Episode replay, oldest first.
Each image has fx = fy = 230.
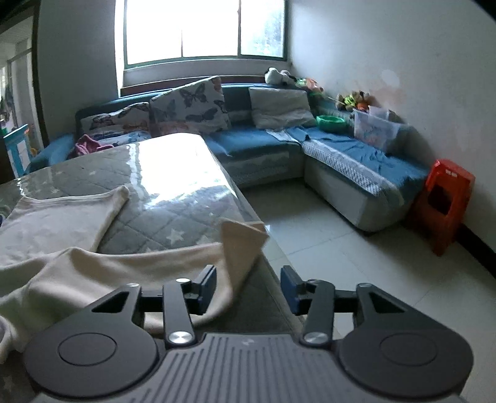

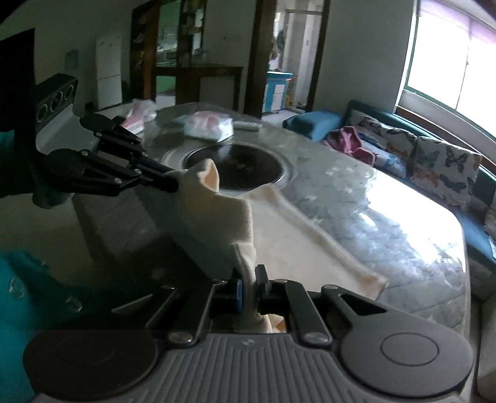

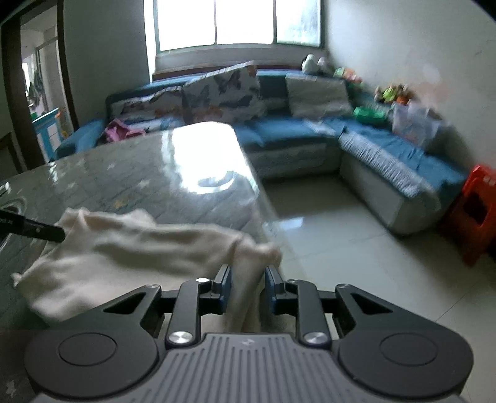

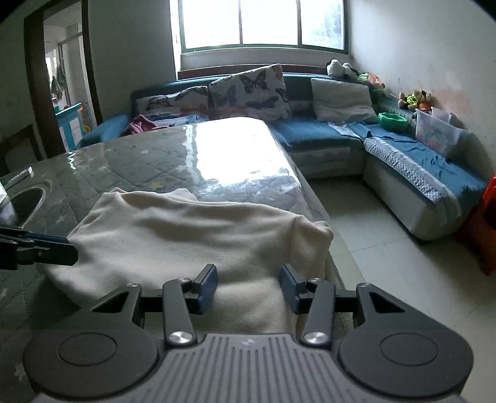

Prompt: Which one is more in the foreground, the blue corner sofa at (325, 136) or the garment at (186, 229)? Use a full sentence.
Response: Of the blue corner sofa at (325, 136) and the garment at (186, 229), the shallower in depth is the garment.

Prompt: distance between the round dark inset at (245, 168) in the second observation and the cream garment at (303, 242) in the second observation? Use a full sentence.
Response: Going straight from the round dark inset at (245, 168) in the second observation to the cream garment at (303, 242) in the second observation covers 26.0 cm.

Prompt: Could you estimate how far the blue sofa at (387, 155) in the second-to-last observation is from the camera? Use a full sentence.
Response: Judging by eye, the blue sofa at (387, 155) in the second-to-last observation is 113.3 cm from the camera.

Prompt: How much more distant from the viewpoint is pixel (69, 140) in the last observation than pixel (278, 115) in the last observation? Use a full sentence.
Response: Along the optical axis, pixel (69, 140) in the last observation lies beyond pixel (278, 115) in the last observation by 54.0 cm.

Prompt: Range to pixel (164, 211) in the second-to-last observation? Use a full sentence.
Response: From where the picture was taken, pixel (164, 211) in the second-to-last observation is about 29.2 cm away.

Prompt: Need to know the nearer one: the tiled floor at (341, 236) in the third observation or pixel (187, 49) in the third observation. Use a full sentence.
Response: Looking at the tiled floor at (341, 236) in the third observation and pixel (187, 49) in the third observation, the camera sits closer to the tiled floor at (341, 236) in the third observation.

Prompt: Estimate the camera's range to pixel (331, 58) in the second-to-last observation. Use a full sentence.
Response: Along the camera's viewing axis, pixel (331, 58) in the second-to-last observation is 221.7 cm out.

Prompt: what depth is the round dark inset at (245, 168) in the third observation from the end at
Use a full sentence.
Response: Along the camera's viewing axis, the round dark inset at (245, 168) in the third observation from the end is 54.2 cm out.

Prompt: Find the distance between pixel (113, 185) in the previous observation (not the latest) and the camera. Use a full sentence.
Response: Seen from the camera, pixel (113, 185) in the previous observation (not the latest) lies at a depth of 35.4 cm.

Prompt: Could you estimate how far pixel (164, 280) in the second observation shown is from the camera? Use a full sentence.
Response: Pixel (164, 280) in the second observation shown is at a depth of 28.0 cm.

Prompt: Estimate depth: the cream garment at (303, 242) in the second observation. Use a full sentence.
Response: The depth of the cream garment at (303, 242) in the second observation is 35.8 cm.

